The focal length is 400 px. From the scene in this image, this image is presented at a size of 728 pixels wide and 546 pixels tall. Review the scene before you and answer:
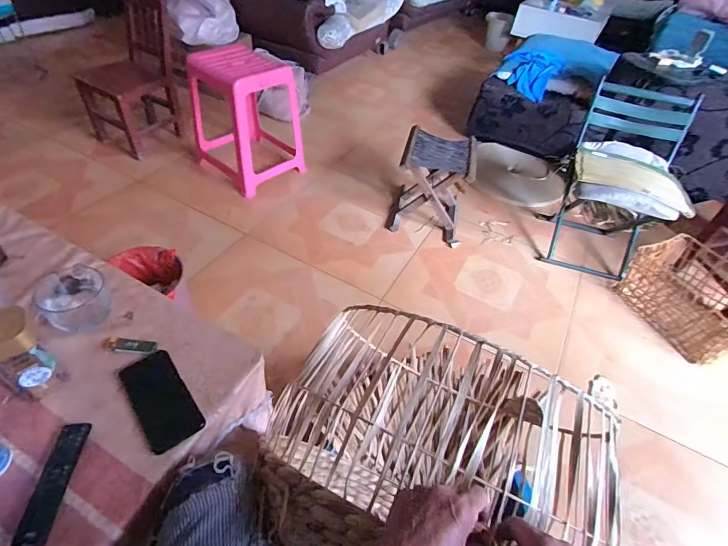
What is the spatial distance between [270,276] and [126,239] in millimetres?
576

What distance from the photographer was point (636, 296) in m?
1.464

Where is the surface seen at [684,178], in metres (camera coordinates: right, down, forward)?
(1.410, -0.415, 1.752)

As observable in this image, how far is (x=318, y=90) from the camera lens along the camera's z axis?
2.563 meters

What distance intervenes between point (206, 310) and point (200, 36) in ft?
5.052

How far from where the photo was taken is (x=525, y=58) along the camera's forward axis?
203.6 cm

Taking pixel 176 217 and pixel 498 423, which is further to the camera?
pixel 176 217

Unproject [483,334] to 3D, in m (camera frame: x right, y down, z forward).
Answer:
(0.424, 0.217, 1.414)

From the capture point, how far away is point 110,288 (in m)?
0.744

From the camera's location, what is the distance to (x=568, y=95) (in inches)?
75.58

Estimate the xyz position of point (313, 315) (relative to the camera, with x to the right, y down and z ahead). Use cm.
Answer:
(-16.9, 14.0, 132.5)

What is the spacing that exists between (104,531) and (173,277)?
70.7cm

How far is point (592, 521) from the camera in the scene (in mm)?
473

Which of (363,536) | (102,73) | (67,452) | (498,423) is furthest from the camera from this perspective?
(102,73)

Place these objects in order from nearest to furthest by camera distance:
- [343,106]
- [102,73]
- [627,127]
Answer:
1. [627,127]
2. [102,73]
3. [343,106]

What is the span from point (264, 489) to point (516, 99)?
207.7cm

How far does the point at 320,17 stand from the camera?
204.9 centimetres

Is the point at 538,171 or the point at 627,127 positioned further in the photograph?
the point at 538,171

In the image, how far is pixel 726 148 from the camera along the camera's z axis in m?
1.676

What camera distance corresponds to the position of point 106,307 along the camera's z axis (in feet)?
2.293

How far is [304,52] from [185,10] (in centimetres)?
58.1

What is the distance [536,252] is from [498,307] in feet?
1.134
